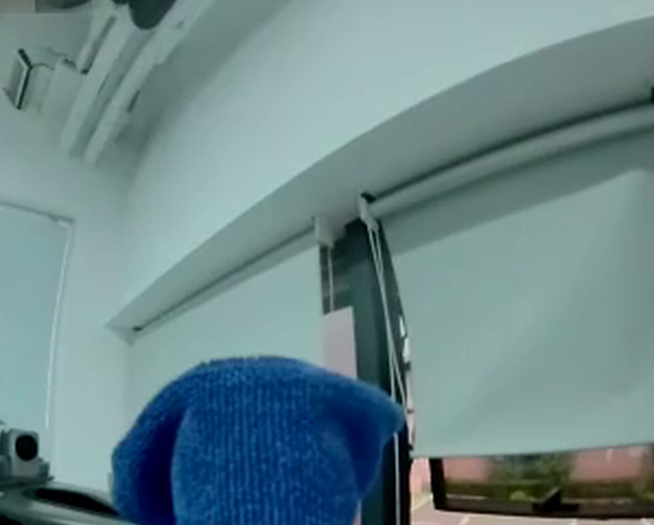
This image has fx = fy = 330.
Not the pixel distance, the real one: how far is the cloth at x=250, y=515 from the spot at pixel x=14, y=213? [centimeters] ~200 cm
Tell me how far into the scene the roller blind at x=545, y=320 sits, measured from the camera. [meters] ~0.63 m
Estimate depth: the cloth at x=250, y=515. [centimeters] ~6 cm
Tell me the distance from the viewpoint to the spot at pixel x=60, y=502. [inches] ~5 in
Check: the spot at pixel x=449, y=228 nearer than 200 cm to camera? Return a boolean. true
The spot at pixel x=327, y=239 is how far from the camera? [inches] ~36 in
